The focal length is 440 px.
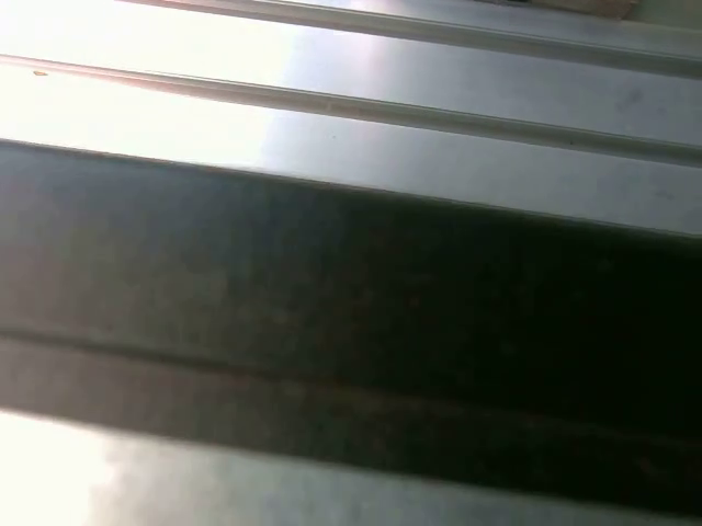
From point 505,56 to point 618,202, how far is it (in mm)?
83

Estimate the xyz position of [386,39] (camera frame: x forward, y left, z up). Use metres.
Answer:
(0.198, -0.016, 0.105)

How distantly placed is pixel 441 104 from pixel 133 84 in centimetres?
14.2

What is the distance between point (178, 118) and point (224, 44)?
0.133 feet

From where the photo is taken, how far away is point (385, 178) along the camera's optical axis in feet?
0.64

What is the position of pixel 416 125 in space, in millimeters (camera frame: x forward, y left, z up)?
(197, -30, 65)

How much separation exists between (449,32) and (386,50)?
0.03 meters

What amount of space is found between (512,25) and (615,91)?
0.183 ft

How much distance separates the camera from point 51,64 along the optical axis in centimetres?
19.8

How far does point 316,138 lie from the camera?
0.20m

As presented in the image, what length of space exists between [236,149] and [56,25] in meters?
0.10

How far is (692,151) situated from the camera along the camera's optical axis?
0.19m

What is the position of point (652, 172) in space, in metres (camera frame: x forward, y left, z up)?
(0.193, -0.136, 0.043)

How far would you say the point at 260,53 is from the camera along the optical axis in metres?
0.20

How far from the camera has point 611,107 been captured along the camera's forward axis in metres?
0.20

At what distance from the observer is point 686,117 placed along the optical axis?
195 mm

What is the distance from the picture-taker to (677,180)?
0.19 m

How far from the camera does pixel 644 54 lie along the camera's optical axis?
19.6 centimetres
